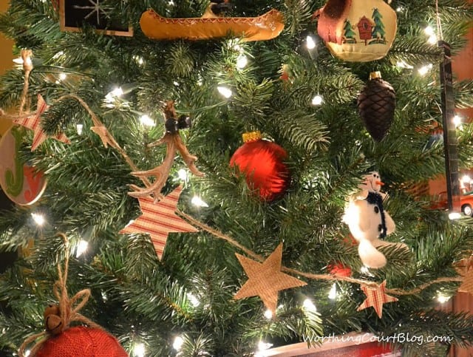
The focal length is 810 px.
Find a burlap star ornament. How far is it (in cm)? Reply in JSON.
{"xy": [266, 279], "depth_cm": 98.1}
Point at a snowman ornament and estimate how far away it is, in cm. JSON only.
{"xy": [369, 221], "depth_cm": 101.2}
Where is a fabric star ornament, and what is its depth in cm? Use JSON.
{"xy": [159, 220], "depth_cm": 93.0}
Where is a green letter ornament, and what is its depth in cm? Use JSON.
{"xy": [18, 167], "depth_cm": 108.0}
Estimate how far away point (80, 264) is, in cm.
105.1
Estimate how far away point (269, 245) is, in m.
1.018
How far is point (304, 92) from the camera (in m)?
1.002
